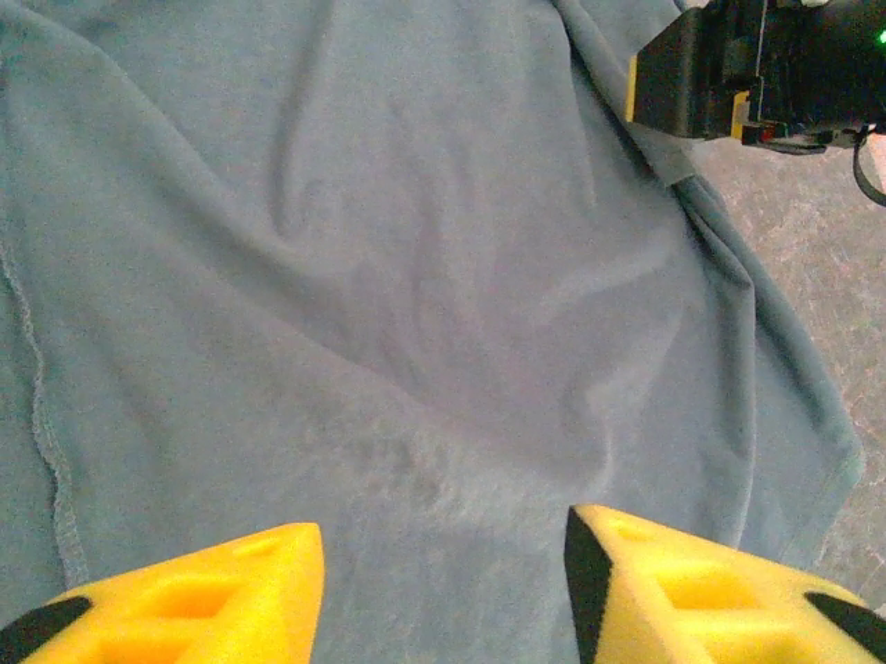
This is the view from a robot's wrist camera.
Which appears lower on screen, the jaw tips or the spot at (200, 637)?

the spot at (200, 637)

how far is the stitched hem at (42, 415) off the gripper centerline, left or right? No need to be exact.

5 in left

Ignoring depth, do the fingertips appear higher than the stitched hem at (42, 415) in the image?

no

